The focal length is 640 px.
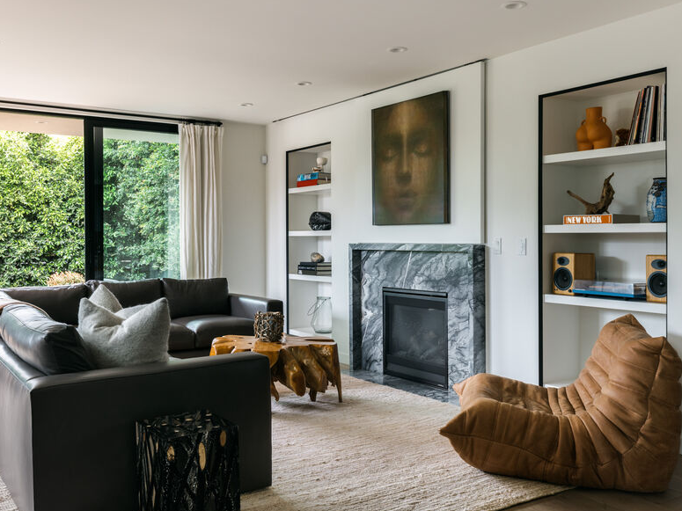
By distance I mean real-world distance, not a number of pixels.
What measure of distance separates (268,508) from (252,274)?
456cm

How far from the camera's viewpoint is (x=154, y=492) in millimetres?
2283

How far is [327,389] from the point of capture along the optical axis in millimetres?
4813

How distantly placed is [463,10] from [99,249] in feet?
13.7

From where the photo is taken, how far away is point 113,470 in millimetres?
2443

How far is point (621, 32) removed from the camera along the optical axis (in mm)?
3740

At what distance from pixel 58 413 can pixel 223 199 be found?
15.4 ft

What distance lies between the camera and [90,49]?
13.8 ft

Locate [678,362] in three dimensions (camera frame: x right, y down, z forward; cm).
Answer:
(151, 48, 290)

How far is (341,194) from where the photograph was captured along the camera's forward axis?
5.95 metres

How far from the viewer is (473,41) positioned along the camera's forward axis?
4.12 metres

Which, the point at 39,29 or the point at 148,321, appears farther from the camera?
the point at 39,29

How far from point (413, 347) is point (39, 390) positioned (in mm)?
3462

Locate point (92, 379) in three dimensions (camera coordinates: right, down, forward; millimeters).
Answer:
(-949, 474, 2419)

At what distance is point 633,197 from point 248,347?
2.64 m

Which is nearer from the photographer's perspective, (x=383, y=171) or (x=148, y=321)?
(x=148, y=321)

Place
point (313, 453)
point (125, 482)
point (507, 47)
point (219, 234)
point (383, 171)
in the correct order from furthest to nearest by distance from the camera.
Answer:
point (219, 234)
point (383, 171)
point (507, 47)
point (313, 453)
point (125, 482)

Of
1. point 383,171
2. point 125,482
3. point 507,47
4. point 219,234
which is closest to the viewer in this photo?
point 125,482

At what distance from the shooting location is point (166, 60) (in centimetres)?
447

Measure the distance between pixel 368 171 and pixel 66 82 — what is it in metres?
2.61

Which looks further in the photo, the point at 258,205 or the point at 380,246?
the point at 258,205

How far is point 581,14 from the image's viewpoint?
3624mm

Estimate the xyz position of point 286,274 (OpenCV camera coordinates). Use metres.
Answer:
(-0.58, 0.21, 6.77)
